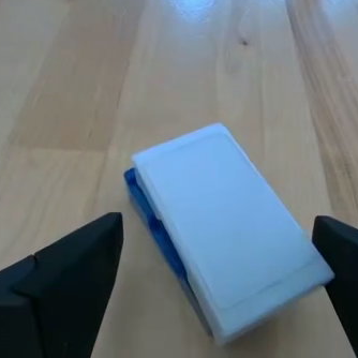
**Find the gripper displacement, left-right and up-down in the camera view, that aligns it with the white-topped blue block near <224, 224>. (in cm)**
right: 0.1 cm and up: 0.6 cm

